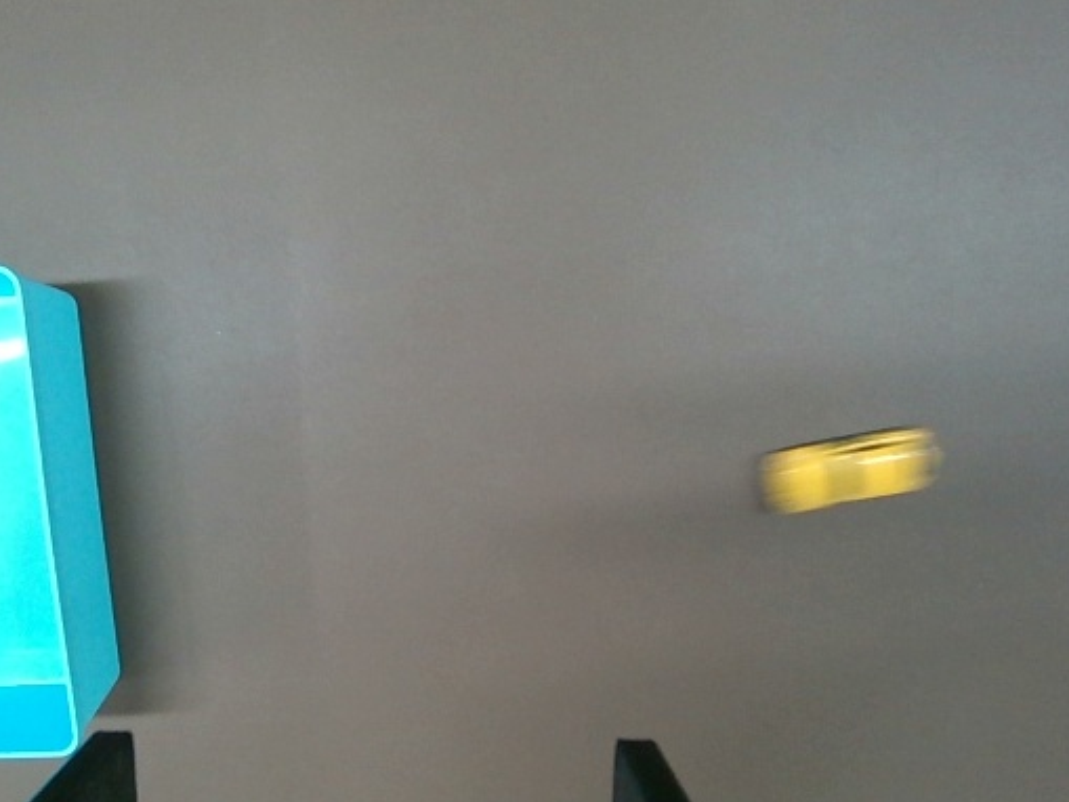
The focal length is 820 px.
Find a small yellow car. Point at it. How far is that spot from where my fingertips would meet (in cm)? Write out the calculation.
Where the fingertips would meet: at (375, 784), depth ≈ 16.4 cm
Small yellow car: at (885, 462), depth ≈ 59.0 cm
Forward = object depth - fingertip depth = 59.0 - 16.4 = 42.6 cm
Right of the fingertips ≈ 34.5 cm
Down from the fingertips ≈ -7.3 cm
Straight-line distance = √(forward² + right² + down²) = √(42.6² + 34.5² + (-7.3)²) = 55.3 cm
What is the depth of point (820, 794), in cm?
64.3
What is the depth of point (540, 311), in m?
0.58
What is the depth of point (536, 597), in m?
0.62
